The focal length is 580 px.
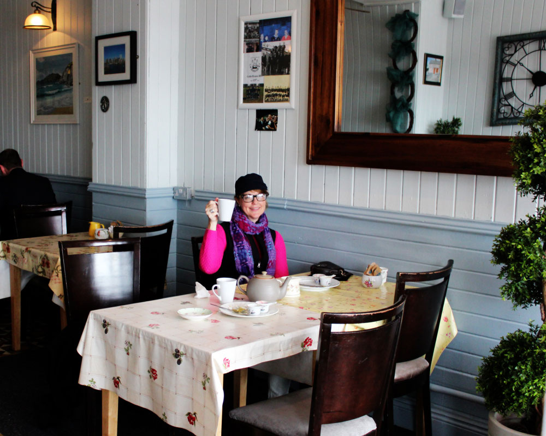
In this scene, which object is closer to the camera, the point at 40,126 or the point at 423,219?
the point at 423,219

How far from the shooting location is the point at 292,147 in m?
3.40

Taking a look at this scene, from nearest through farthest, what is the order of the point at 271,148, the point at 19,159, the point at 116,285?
the point at 116,285 < the point at 271,148 < the point at 19,159

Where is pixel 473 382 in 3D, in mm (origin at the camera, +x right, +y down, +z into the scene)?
(963, 790, 2787)

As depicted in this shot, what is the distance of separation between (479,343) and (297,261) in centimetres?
114

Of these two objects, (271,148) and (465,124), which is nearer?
(465,124)

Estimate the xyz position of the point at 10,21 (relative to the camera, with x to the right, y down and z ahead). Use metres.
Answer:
(-2.51, -1.88, 5.54)

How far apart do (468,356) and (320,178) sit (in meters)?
1.22

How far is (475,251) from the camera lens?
2.75 metres

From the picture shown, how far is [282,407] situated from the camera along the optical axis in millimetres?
2049

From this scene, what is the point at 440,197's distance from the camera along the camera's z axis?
2.84 m

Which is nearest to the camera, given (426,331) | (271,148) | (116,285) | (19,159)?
(426,331)

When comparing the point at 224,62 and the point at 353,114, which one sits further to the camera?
the point at 224,62

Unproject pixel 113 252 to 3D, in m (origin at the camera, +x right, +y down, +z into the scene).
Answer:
(-0.78, 0.17, 2.82)

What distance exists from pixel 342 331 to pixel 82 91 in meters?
3.87

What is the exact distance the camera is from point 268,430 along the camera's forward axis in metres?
1.96

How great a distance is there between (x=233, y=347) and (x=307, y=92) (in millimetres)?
1849

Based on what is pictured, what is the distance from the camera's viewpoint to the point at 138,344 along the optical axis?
2.01 meters

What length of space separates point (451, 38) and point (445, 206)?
0.80 meters

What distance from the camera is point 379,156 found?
3006mm

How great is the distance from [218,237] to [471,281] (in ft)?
4.11

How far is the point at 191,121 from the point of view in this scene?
3.95m

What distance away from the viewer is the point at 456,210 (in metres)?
2.80
